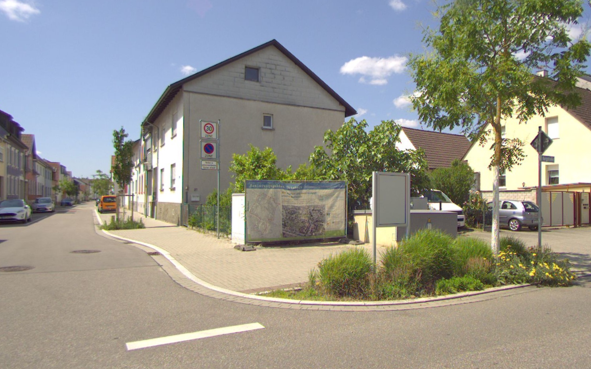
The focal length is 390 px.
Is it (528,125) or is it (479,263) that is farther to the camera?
(528,125)

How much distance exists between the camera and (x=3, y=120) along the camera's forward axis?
41569 millimetres

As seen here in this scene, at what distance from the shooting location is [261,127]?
75.9 ft

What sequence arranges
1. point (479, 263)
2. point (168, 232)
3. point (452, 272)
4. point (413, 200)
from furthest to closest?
point (168, 232)
point (413, 200)
point (452, 272)
point (479, 263)

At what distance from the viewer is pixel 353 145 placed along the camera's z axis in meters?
14.8

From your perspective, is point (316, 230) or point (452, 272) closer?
point (452, 272)

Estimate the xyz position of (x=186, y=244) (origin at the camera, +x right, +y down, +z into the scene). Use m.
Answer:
(-3.43, 1.83, 12.45)

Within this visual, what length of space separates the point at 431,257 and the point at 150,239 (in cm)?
1038

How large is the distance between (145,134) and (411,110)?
2757cm

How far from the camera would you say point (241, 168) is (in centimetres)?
1327

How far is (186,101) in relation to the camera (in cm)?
2137

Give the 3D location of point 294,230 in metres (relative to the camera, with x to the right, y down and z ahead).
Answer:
(-0.03, 1.39, 12.24)

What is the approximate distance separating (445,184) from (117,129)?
17.1 metres

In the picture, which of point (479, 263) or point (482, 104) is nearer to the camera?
point (479, 263)

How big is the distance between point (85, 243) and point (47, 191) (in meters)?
77.2

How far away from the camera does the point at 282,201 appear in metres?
12.1

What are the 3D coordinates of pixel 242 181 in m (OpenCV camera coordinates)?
(-1.53, -0.08, 11.56)

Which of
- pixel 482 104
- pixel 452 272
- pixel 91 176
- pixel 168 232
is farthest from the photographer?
pixel 91 176

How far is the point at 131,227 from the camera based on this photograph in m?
19.8

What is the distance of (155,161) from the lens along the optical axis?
29.1m

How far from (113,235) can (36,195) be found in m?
58.5

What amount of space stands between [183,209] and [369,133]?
10.5 m

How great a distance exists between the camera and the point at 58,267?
8.76m
